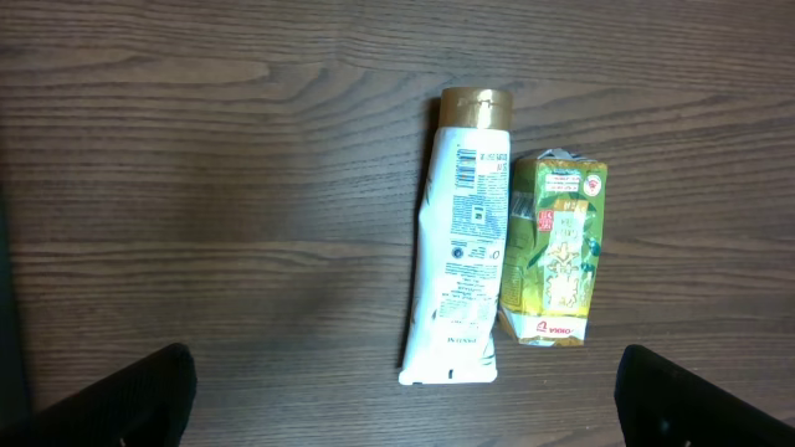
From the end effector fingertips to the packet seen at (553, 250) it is 194 millimetres.
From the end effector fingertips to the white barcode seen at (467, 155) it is 186 millimetres.
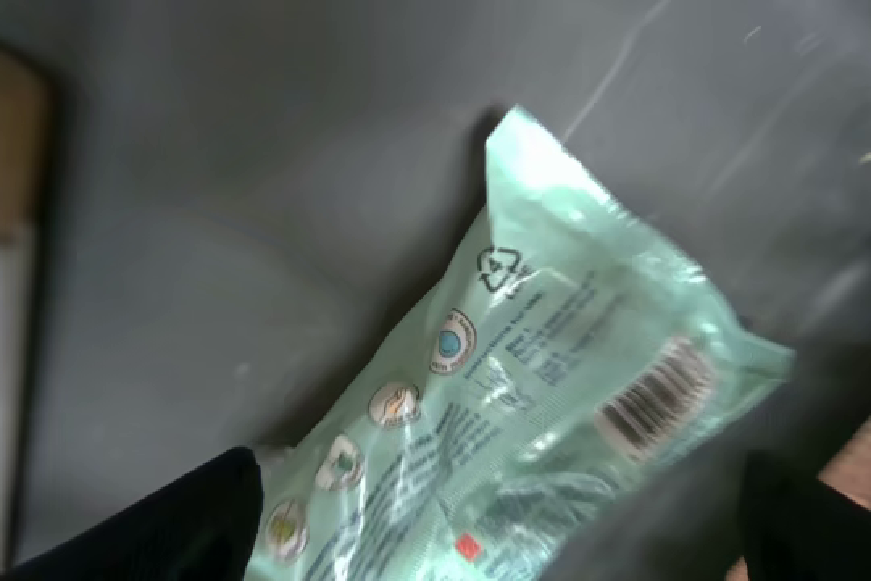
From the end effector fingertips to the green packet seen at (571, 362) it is 32 millimetres.
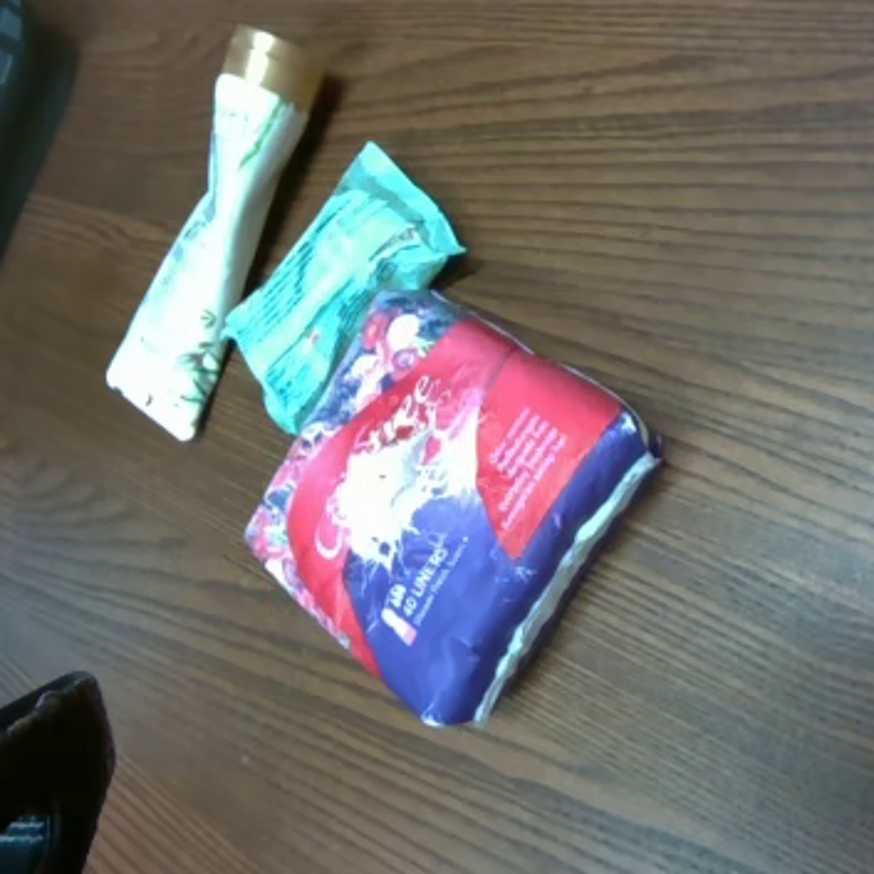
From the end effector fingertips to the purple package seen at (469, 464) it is 191 millimetres.
